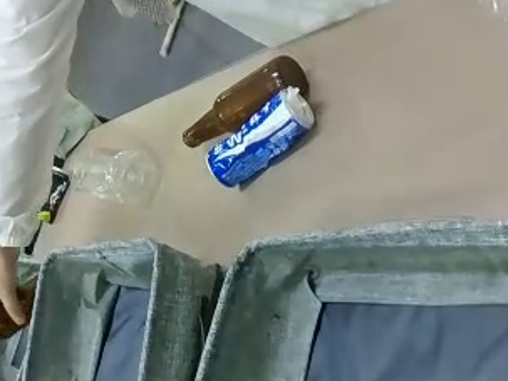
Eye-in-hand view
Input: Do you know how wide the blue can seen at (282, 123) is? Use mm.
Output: 51 millimetres.
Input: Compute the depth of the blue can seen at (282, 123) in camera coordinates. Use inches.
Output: 24.2 inches.
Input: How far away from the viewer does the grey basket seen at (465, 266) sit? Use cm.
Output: 40.2 centimetres.
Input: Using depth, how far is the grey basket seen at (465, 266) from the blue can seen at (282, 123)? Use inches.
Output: 10.8 inches.
